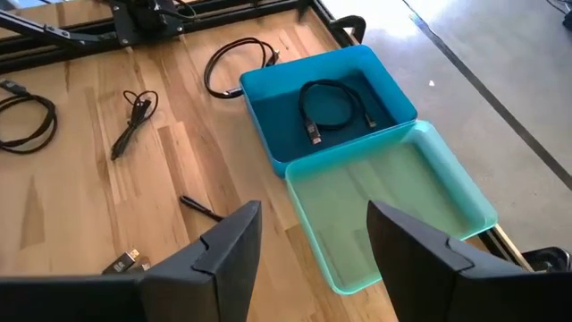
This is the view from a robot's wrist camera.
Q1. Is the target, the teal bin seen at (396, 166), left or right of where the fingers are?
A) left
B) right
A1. B)

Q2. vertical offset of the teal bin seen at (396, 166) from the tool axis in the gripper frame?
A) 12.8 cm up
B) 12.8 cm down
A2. B)

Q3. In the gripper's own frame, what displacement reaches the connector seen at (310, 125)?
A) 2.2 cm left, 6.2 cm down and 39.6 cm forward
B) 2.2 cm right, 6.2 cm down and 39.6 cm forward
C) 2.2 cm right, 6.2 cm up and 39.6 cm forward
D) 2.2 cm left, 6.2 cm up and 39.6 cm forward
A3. B)

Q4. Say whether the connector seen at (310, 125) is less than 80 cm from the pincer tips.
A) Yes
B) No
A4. A)

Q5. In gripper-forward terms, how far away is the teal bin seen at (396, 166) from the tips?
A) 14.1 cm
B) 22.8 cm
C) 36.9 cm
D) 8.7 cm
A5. C)

